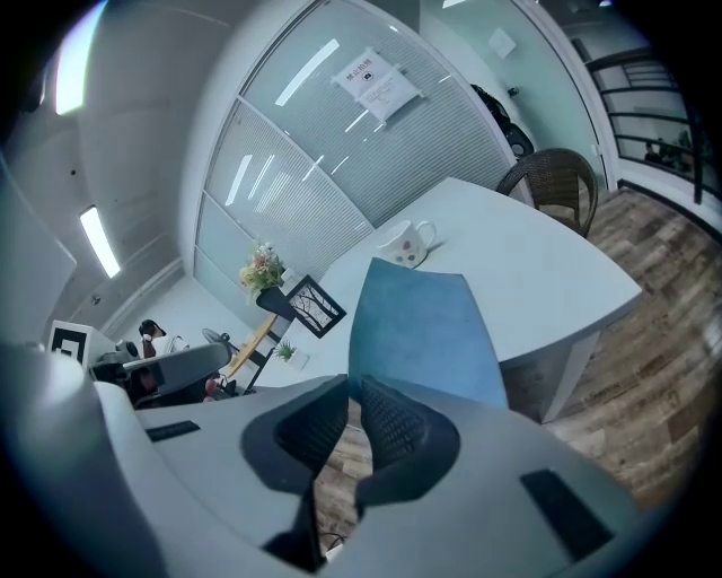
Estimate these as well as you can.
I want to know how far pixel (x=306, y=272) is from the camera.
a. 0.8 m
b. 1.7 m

b

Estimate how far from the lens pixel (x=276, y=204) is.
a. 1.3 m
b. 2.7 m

a

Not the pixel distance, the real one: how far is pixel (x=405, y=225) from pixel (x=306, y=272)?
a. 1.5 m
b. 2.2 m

a

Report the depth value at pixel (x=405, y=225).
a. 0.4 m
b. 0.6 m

a

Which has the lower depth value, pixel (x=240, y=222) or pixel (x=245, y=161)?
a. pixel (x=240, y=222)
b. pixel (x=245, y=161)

b

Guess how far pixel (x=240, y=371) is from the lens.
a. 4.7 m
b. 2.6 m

b

